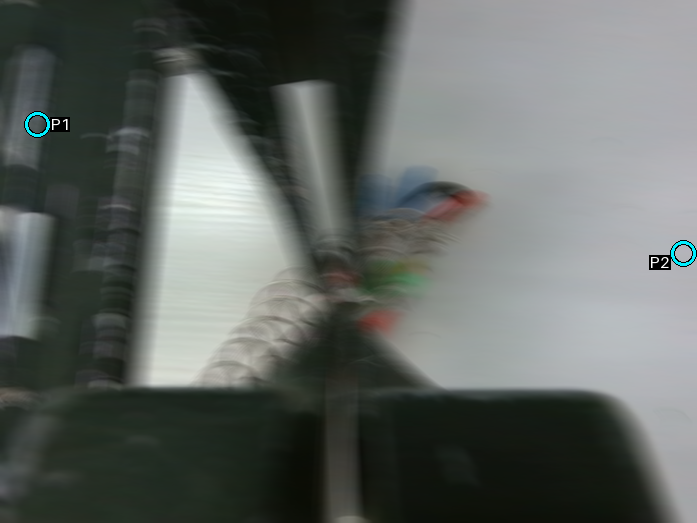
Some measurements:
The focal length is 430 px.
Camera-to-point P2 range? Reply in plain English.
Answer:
The estimated depth of point P2 from the camera is 254 millimetres.
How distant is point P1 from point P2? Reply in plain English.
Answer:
The distance separating point P2 and point P1 is roughly 387 millimetres.
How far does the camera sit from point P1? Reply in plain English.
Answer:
Measured from the camera, point P1 is 240 millimetres away.
